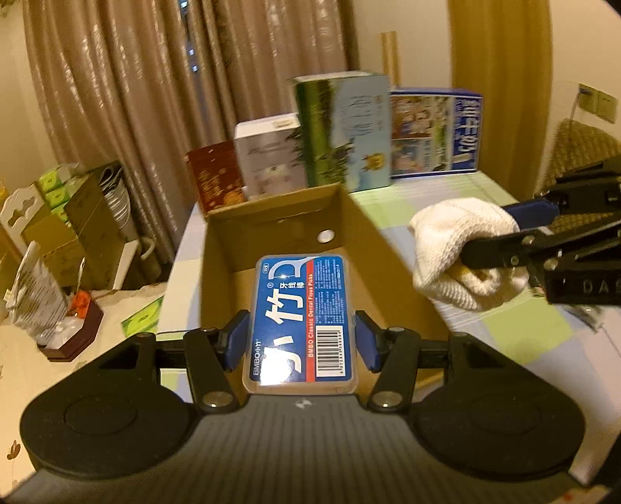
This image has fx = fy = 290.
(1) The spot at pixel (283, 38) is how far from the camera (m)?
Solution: 1.139 meters
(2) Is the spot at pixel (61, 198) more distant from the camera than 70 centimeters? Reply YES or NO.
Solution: YES
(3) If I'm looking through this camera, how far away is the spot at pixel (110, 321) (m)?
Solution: 0.784 meters
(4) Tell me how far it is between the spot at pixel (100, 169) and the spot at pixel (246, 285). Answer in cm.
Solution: 133.1 centimeters
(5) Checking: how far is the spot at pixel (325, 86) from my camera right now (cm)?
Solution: 50.7 centimeters
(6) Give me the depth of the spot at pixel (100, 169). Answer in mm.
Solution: 1229 millimeters
